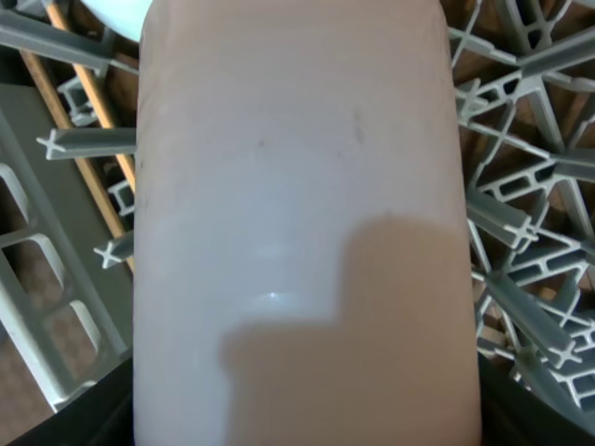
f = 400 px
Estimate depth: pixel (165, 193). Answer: It's about 71 millimetres away.
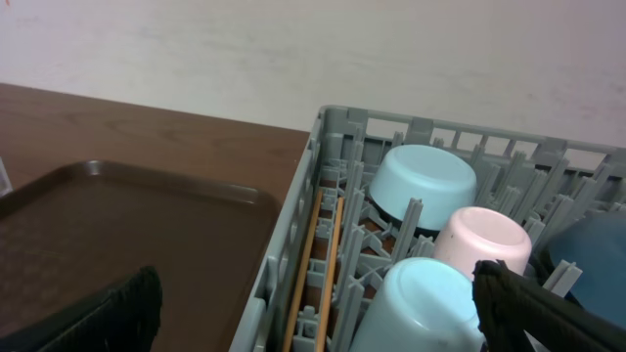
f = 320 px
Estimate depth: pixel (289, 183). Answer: It's about 463 millimetres away.
